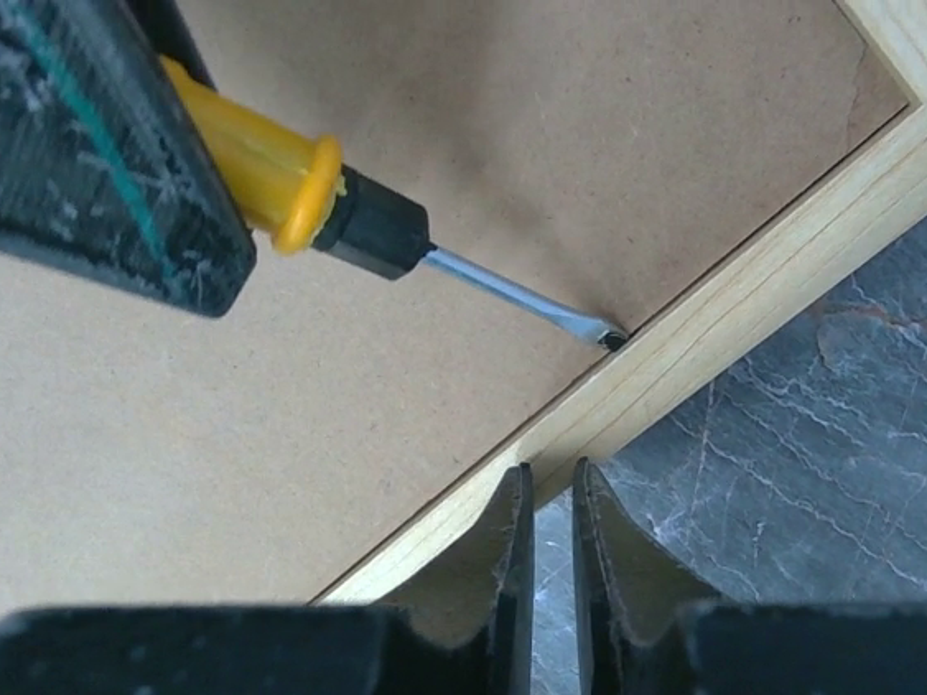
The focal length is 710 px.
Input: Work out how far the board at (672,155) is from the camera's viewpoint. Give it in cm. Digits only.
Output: 13.2
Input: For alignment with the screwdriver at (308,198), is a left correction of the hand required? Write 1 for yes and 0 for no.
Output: 1
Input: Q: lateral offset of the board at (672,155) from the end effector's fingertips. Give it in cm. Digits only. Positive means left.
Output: -2.2
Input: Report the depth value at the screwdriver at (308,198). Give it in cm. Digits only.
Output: 10.1
